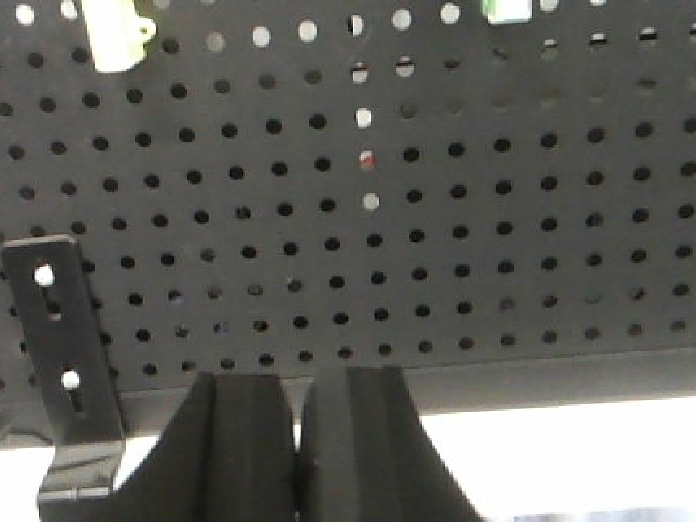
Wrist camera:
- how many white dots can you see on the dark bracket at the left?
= there are two white dots on it.
- Looking at this photo, what's the depth of the spot at pixel (x=108, y=7), in centimetres? Leave out the unit.
= 25
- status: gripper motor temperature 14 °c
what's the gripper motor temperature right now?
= the gripper motor is at 14 °c.
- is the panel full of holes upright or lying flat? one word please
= upright
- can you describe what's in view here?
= a dark pegboard covered in rows of round holes fills most of the view, with a pale surface below it. a black bracket is on the left, and a yellowish-green item and a pale item with green on it show at the top edge. two dark gripper fingers reach in from the bottom.
